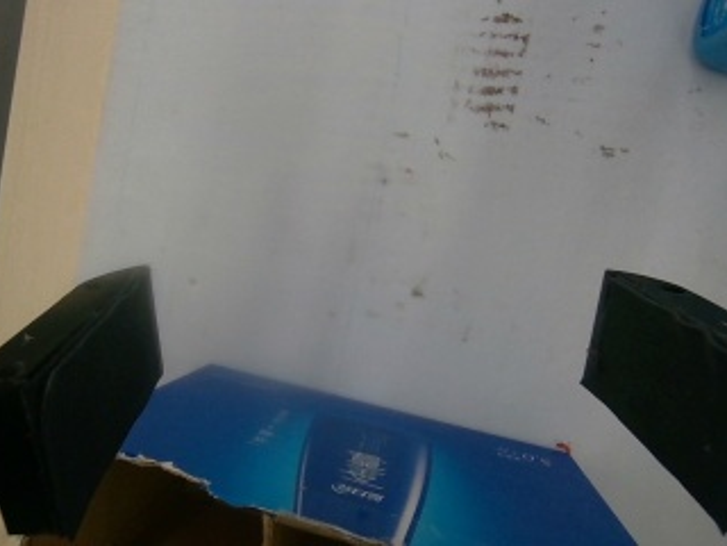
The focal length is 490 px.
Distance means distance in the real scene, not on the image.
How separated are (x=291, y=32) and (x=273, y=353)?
217 millimetres

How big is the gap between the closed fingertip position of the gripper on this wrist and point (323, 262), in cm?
22.0

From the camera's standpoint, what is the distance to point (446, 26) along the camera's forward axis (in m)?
0.319

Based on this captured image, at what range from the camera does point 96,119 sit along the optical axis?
348 mm

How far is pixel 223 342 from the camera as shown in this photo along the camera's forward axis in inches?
13.35

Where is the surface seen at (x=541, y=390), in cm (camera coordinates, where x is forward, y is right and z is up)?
(32.4, 11.3, -7.5)

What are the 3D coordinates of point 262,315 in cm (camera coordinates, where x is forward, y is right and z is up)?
(33.6, -7.0, -2.9)

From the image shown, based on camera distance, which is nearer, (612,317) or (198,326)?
(612,317)

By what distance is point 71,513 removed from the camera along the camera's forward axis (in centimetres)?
6.6

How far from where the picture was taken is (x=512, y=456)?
11.62 inches

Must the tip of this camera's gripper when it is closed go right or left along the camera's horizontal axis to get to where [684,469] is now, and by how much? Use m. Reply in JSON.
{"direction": "right", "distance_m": 0.047}

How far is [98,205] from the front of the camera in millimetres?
343

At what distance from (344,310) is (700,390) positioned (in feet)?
0.871

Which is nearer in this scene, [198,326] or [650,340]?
[650,340]

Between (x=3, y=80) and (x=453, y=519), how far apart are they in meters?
1.286

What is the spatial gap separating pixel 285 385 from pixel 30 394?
27.8 centimetres

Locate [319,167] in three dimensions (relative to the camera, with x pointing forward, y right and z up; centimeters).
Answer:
(32.9, -3.0, 7.1)

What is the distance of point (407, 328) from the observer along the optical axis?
0.329 m

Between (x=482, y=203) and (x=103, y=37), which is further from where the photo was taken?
(x=103, y=37)

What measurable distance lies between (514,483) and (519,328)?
0.328 ft

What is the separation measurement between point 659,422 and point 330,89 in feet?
0.961

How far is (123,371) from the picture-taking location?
81mm

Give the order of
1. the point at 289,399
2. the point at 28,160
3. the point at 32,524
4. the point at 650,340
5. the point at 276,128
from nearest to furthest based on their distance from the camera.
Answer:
the point at 32,524
the point at 650,340
the point at 289,399
the point at 276,128
the point at 28,160

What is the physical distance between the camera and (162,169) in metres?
0.338

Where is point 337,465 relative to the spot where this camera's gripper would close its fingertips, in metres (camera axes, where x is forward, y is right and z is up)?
(0.113, -0.013, -0.081)

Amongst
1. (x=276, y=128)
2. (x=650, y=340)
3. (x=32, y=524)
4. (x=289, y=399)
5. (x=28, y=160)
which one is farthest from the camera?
(x=28, y=160)

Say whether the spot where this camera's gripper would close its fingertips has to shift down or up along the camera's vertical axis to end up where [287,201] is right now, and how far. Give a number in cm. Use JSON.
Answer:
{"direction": "up", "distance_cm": 5.6}
